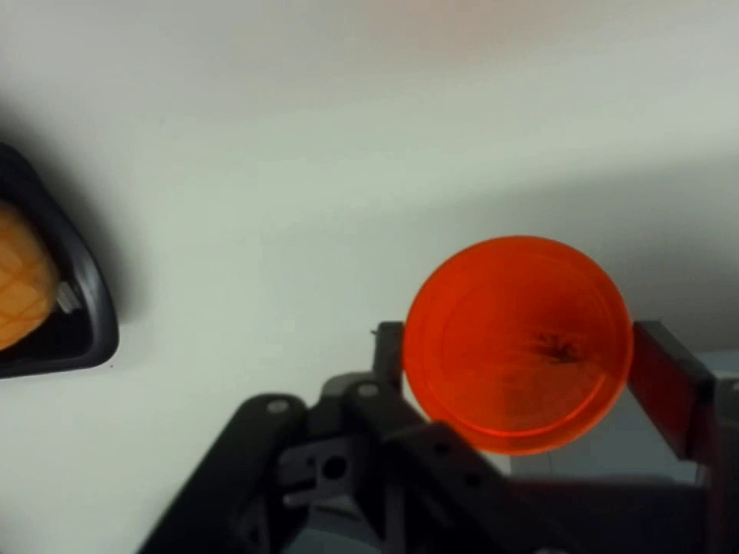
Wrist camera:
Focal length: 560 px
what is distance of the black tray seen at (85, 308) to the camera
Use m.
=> 0.340 meters
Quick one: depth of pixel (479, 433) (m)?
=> 0.156 meters
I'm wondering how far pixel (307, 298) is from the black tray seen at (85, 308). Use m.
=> 0.127 meters
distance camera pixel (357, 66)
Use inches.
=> 10.5 inches
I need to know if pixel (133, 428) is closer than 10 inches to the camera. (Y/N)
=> N
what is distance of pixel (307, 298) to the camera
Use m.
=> 0.346 meters
